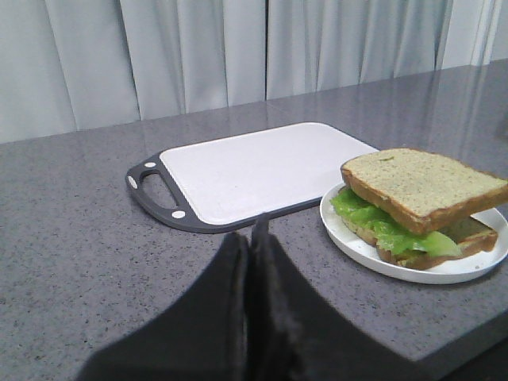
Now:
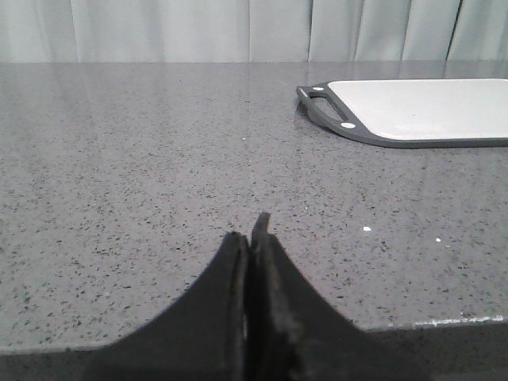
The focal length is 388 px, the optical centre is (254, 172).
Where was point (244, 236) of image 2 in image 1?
on the gripper
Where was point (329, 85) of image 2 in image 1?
[161, 157]
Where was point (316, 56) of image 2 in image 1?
[147, 114]
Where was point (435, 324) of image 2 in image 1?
out of view
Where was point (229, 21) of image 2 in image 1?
[45, 95]
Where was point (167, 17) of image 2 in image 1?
out of view
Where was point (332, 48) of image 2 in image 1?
[162, 104]
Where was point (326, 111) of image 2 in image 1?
[160, 194]
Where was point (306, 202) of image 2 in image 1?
hidden
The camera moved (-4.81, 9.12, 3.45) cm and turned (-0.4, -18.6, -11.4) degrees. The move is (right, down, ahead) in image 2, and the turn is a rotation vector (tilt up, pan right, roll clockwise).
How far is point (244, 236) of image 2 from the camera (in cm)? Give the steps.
In image 1: it moves with the camera, so can't triangulate
Depth ≈ 11.8 cm
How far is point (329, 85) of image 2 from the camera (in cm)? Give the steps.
In image 1: (161, 157)
Lens distortion: small
With the camera's turn undone = (161, 157) rotated by (0.4, 18.6, 11.4) degrees = (293, 149)
Parallax in y = 149 - 85 = 64 px
Pixels from centre = 149 - 172 = -23 px
Depth = (focal length · move down - pixels from centre · move ahead) / parallax = (388 · 9.12 - (-23) · 3.45) / 64 = (3538.56 - (-79.35)) / 64 = 3617.91 / 64 = 56.5 cm
